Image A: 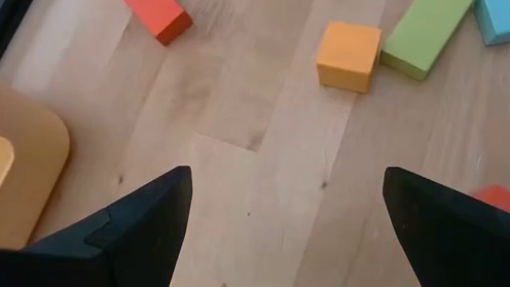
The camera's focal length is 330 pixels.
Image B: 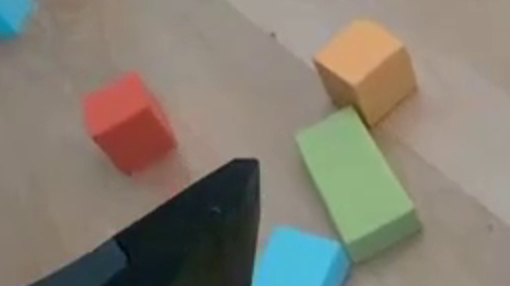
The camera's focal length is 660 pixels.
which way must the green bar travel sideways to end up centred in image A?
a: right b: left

b: left

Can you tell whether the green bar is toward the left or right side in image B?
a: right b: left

a: right

